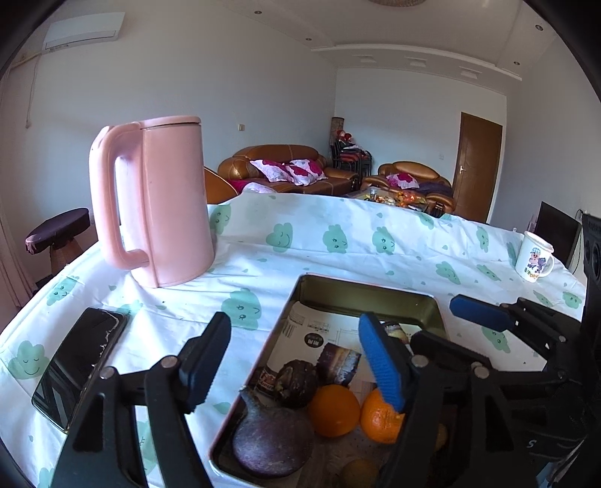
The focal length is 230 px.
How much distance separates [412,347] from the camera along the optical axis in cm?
12.0

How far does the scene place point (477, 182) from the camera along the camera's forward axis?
10.101ft

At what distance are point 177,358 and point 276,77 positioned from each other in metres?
3.710

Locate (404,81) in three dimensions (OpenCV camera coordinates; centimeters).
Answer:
(212.3, -338.4, 306.8)

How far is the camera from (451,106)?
2792 millimetres

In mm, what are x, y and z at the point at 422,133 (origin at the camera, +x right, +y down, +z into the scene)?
(2386, -2311, 3343)

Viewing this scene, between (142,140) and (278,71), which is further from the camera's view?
(278,71)

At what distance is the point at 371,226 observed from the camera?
411 millimetres

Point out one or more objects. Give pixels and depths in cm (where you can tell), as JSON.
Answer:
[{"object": "cut purple chunk", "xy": [340, 362], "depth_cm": 15.4}, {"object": "black phone", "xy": [79, 364]}, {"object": "metal tin", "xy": [361, 297], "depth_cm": 23.4}, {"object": "tall pink kettle", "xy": [158, 210], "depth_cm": 23.4}, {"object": "large purple fruit", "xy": [272, 439], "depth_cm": 8.7}, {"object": "printed mug", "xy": [533, 255]}]

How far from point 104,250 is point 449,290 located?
45.4 cm

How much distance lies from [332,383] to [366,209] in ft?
1.158

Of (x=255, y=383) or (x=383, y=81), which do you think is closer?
(x=255, y=383)

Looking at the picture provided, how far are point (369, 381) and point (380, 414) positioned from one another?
0.189 feet

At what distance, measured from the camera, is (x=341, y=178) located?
3.330 meters

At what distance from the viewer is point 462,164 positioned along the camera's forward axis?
3.137 metres

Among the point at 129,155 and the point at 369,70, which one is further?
the point at 369,70

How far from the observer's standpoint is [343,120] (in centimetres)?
411.7

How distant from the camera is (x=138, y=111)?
1.455 metres
